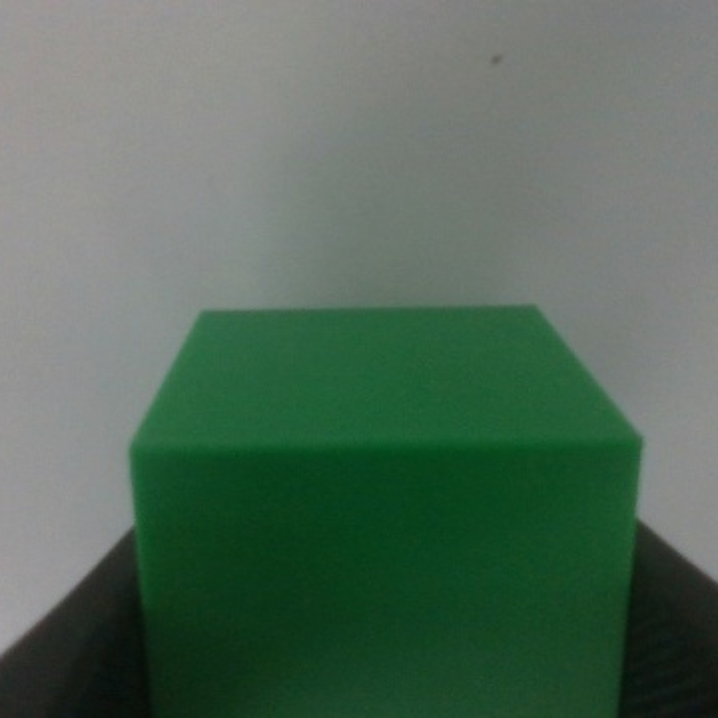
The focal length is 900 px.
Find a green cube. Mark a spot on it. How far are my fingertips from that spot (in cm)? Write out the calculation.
Where the fingertips would meet: pixel (393, 580), depth ~ 11.9 cm
Green cube: pixel (385, 497), depth ~ 9.5 cm
Forward = object depth - fingertip depth = 9.5 - 11.9 = -2.4 cm
Right of the fingertips ~ -0.2 cm
Down from the fingertips ~ -1.4 cm
Distance = sqrt(forward**2 + right**2 + down**2) = sqrt((-2.4)**2 + (-0.2)**2 + (-1.4)**2) = 2.8 cm
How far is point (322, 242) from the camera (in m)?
0.163
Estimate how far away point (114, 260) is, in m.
0.162
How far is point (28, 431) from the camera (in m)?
0.171
